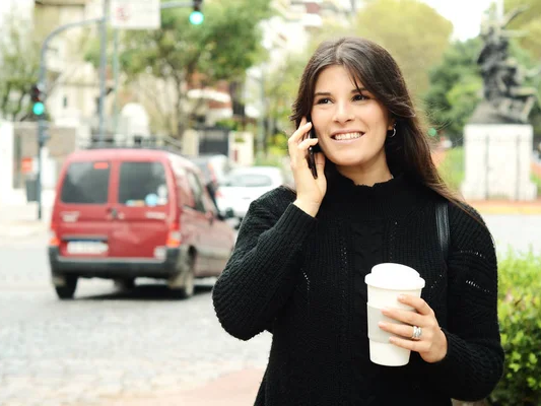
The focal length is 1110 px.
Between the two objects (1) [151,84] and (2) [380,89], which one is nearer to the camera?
(2) [380,89]

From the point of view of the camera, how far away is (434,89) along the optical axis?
79827 millimetres

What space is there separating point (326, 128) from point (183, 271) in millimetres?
10837

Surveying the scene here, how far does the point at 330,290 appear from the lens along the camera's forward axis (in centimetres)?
267

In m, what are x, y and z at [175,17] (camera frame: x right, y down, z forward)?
(-4.22, -8.19, 49.05)

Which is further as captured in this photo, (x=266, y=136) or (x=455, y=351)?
(x=266, y=136)

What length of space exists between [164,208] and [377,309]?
10983 millimetres

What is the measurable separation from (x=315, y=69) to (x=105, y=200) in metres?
10.9

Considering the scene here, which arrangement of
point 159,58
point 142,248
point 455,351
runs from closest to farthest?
1. point 455,351
2. point 142,248
3. point 159,58

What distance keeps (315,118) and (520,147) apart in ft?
119

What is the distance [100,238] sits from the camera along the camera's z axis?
13.4m

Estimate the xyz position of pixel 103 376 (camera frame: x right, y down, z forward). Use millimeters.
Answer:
(-1258, 1300, 8330)

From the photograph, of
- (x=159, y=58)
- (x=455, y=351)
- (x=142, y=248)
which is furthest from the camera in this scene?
(x=159, y=58)

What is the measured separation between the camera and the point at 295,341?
105 inches

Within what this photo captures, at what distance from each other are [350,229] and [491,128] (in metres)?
36.7

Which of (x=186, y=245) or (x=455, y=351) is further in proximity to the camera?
(x=186, y=245)

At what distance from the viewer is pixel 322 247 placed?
272cm

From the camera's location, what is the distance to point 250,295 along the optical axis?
2.69m

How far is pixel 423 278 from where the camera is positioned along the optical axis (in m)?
2.69

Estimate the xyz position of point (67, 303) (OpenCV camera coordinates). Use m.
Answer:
(-2.41, 1.20, 13.18)

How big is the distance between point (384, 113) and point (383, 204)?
0.78 ft

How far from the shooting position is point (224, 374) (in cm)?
838

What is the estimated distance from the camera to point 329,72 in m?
2.78
